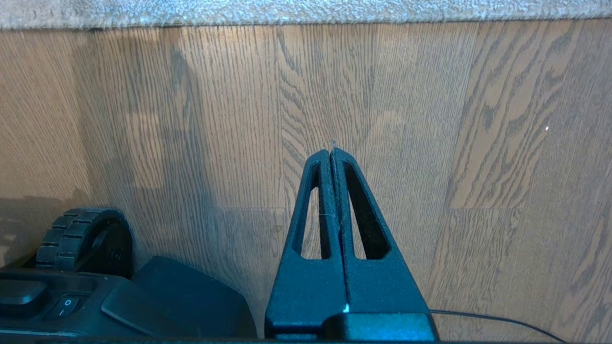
Input: Guess how far the spot at pixel (553, 86) is from the lens. Measure in millimeters.
Output: ~415 mm
Input: which is nearer, the spot at pixel (577, 293) or the spot at pixel (119, 117)
Output: the spot at pixel (119, 117)
Input: As seen in the photo, which lies farther from the camera: the spot at pixel (242, 233) or the spot at pixel (159, 87)?
Output: the spot at pixel (242, 233)
Input: How far does the spot at pixel (433, 200) lie from the point of view of this shot, in millimeters?
Output: ~483 mm
